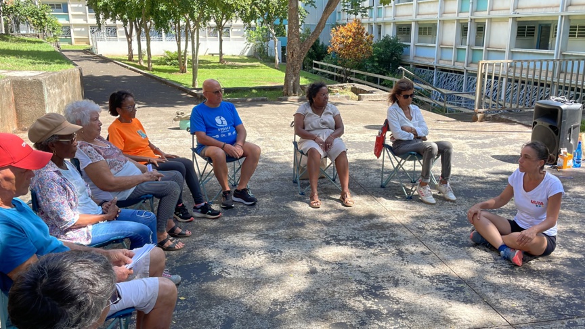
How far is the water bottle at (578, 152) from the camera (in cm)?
712.1
